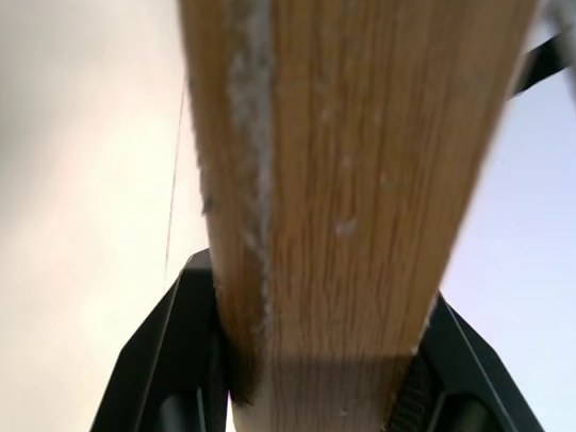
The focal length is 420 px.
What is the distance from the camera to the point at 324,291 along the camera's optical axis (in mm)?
56

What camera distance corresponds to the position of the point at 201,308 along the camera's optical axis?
0.066 m

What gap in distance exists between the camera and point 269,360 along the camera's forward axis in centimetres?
6.2

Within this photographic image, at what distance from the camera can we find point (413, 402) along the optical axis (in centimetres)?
6.2

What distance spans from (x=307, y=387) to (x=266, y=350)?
0.011m

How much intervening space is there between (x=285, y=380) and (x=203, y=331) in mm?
15

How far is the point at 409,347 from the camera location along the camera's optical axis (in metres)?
0.062

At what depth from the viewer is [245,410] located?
0.075m

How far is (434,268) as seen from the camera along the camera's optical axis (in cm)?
5.6

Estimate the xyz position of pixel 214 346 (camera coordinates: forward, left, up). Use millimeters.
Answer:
(61, 11, -19)

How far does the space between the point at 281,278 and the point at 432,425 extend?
1.21 inches

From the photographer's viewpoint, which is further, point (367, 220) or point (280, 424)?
point (280, 424)

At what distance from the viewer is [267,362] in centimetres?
6.2

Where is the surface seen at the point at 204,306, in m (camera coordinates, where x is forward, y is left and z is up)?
(0.066, 0.013, -0.014)

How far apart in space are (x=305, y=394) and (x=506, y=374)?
0.099 ft

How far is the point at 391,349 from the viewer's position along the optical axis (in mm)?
62

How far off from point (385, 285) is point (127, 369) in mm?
38

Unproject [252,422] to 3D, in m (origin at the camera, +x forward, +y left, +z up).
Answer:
(0.077, 0.007, -0.039)
